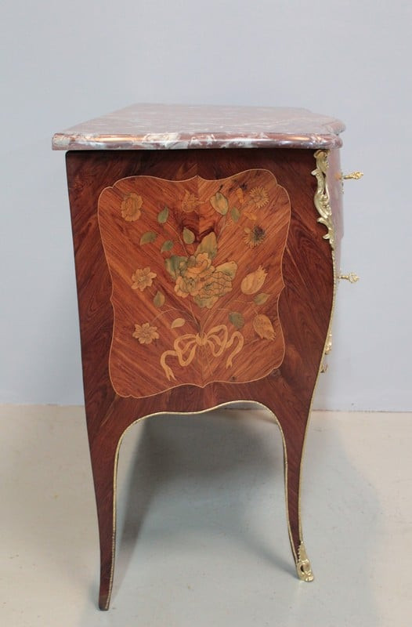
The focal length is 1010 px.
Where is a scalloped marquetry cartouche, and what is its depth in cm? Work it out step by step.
Pixel: (193, 280)
Endpoints: (176, 385), (209, 181)
Apparent size = √((209 − 176)² + (385 − 181)²) = 207 px
Actual size ≈ 37.4 cm
Depth = focal length × actual size ÷ apparent size = 1010 × 37.4 ÷ 207 = 182.5 cm
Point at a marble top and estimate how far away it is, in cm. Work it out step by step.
Pixel: (200, 128)
Endpoints: (55, 135), (344, 125)
Apparent size = √((344 − 55)² + (135 − 125)²) = 289 px
Actual size ≈ 50.1 cm
Depth = focal length × actual size ÷ apparent size = 1010 × 50.1 ÷ 289 = 175.1 cm
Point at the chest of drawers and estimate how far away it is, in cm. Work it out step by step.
Pixel: (202, 273)
Endpoints: (104, 607), (218, 109)
Apparent size = √((218 − 104)² + (607 − 109)²) = 511 px
Actual size ≈ 92.4 cm
Depth = focal length × actual size ÷ apparent size = 1010 × 92.4 ÷ 511 = 182.6 cm
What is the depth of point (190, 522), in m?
2.29
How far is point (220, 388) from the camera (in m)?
1.93
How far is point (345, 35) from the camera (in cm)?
246.9
